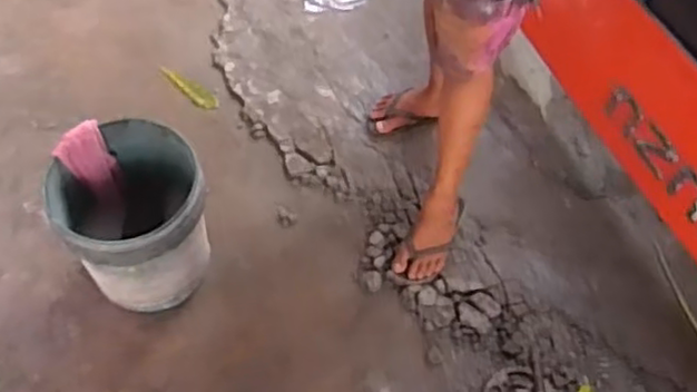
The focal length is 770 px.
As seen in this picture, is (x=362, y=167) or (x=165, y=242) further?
(x=362, y=167)

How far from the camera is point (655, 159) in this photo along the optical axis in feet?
5.928

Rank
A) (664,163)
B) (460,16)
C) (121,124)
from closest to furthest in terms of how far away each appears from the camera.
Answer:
(460,16) → (121,124) → (664,163)

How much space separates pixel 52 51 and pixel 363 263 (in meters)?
1.165

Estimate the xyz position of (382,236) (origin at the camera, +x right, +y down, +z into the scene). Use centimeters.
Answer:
(8.2, 9.8, 185.4)

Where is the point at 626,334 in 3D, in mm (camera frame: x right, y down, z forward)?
(627, 313, 1741)

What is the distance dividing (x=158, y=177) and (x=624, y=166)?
1143 mm

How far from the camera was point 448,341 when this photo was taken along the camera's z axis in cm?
172.1

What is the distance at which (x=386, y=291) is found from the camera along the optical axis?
69.79 inches

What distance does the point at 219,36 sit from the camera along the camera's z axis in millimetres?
2268

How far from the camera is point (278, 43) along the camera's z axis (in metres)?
2.248

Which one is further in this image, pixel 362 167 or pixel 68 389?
pixel 362 167

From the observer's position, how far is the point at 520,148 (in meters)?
2.047

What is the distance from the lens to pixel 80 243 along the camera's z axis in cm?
146.9

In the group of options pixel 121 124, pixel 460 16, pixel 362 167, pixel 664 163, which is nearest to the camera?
pixel 460 16

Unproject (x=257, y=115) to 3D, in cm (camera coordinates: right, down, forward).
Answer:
(-24.5, -21.8, 206.6)

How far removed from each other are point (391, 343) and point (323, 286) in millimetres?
216

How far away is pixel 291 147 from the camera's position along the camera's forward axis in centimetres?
201.0

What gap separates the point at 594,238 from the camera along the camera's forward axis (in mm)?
1902

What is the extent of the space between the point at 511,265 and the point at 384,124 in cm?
49.4

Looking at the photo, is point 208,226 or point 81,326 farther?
point 208,226

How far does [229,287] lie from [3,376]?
51.7 centimetres

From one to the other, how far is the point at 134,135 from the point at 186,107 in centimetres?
39.8
